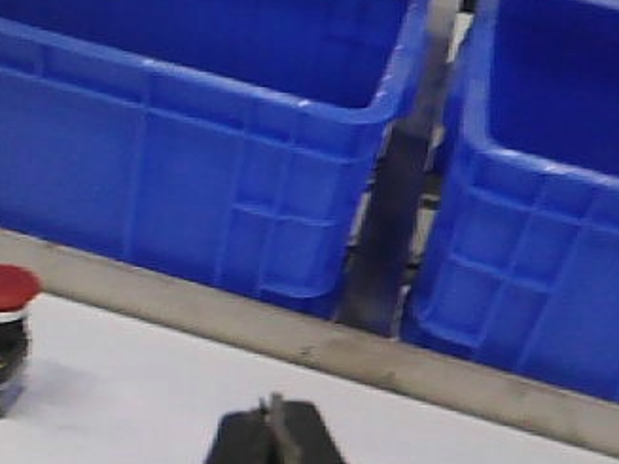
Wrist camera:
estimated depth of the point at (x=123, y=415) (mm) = 531
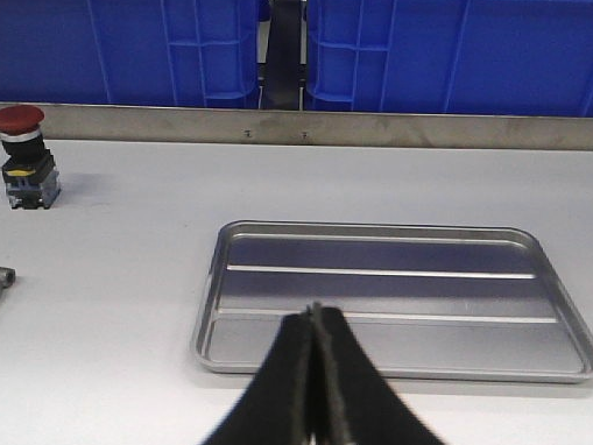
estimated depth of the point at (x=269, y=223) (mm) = 440
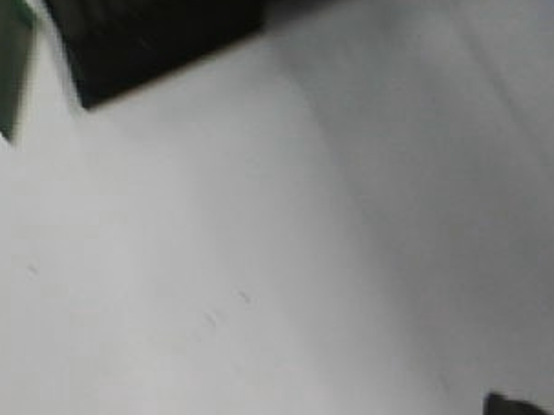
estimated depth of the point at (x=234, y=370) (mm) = 351
